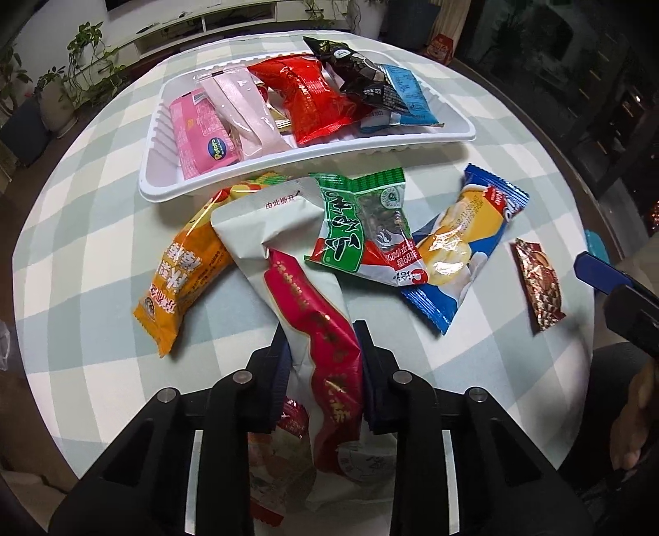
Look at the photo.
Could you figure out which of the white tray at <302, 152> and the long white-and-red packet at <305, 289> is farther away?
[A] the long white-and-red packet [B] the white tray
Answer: B
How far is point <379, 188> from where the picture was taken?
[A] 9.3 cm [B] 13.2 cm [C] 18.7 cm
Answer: B
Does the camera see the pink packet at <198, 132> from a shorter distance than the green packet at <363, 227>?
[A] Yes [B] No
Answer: B
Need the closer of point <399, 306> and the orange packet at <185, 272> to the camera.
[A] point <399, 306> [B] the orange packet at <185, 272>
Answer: B
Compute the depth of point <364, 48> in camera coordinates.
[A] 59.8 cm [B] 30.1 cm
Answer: B
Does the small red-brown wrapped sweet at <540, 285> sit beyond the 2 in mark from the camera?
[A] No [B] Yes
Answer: B
